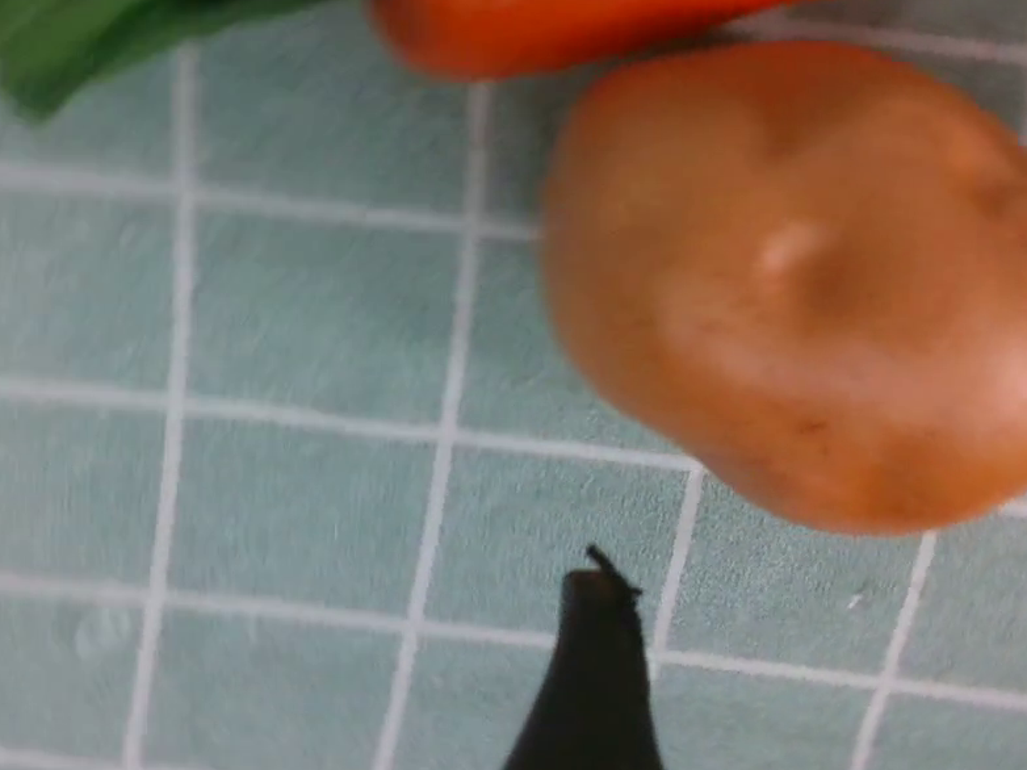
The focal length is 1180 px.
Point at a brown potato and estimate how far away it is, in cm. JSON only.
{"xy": [847, 301], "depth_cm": 15.1}
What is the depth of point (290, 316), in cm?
20.0
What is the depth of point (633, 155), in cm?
16.0
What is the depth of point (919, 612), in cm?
22.8
